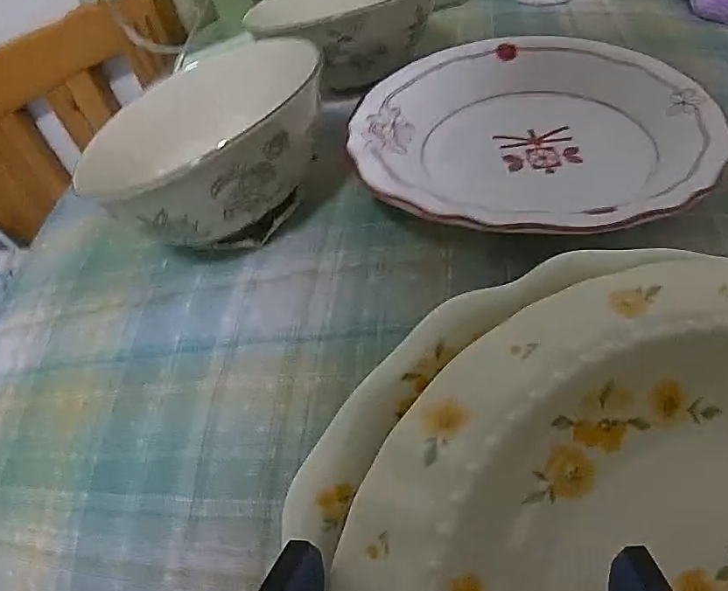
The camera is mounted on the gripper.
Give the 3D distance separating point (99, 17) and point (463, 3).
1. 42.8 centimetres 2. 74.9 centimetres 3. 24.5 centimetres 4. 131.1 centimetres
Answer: 1
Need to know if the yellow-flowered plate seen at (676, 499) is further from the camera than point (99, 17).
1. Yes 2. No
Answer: 2
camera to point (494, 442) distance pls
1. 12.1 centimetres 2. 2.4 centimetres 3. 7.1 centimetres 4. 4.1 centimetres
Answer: 1
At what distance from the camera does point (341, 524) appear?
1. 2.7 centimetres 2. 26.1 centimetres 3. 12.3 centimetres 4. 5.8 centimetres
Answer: 3
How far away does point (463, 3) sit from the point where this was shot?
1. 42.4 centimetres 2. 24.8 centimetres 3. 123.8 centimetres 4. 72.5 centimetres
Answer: 1
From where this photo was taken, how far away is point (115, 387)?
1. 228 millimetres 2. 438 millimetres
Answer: 1
